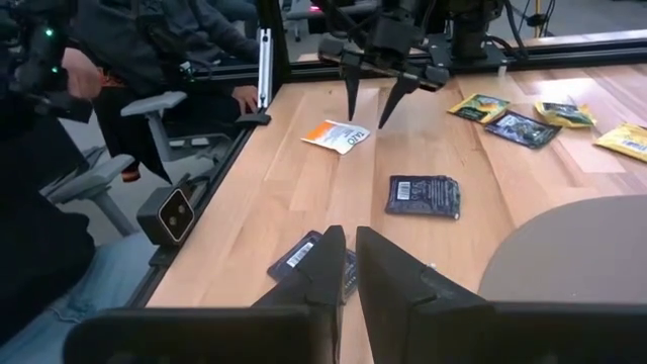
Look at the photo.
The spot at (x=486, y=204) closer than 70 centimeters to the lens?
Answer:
yes
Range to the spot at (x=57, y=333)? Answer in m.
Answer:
Estimated at 0.484 meters.
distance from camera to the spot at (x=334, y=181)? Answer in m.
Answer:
The camera is 0.405 meters from the spot at (x=334, y=181).
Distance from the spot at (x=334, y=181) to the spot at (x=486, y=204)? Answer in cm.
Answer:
Looks like 17.2 centimeters.
